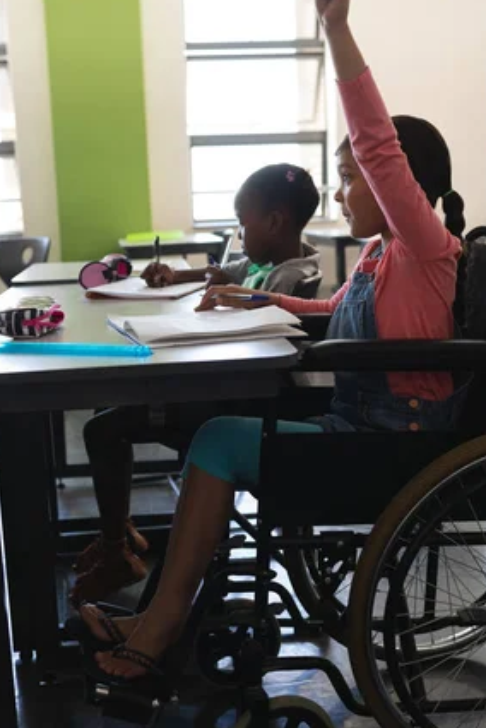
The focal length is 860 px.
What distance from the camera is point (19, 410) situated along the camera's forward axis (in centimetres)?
112

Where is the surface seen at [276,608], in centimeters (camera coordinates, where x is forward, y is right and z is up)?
(140, 5, -40)

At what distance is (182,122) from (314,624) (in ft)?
15.7

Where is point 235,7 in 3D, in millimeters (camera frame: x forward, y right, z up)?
(5933, -53, 2454)

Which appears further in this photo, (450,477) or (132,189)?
(132,189)

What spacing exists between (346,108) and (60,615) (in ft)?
4.35

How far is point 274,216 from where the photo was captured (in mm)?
2064

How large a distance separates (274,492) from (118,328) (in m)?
0.39

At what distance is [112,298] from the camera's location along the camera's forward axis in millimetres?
1962

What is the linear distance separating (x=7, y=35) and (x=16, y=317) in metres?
4.79

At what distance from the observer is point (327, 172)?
20.3 ft

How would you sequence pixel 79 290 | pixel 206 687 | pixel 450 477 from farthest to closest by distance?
pixel 79 290 → pixel 206 687 → pixel 450 477

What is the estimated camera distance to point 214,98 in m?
6.01

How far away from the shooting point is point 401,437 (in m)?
1.31

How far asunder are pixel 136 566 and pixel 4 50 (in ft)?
15.4

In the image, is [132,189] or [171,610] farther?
[132,189]

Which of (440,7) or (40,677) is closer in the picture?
(40,677)

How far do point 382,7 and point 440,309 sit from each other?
4.84 m

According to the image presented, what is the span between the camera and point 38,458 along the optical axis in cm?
175

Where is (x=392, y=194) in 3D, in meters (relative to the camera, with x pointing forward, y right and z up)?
(1.34, 0.23, 0.26)

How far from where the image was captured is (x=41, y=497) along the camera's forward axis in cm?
175

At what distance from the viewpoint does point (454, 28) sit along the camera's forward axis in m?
5.77

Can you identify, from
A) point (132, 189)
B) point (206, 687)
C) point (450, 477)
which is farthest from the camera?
point (132, 189)
